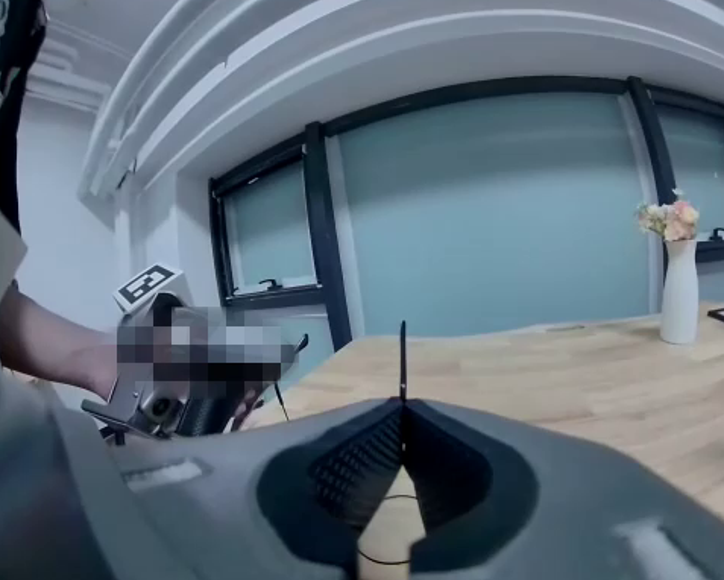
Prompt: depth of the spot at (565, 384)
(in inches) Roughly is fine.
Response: 12 inches

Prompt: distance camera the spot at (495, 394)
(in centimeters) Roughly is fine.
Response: 35 centimeters

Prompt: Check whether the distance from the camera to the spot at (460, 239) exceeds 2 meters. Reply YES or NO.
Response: NO

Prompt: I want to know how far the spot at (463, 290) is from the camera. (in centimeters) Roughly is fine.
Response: 99 centimeters

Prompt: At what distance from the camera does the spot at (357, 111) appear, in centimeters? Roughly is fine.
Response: 100 centimeters

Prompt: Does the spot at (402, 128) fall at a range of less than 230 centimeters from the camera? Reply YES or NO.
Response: YES

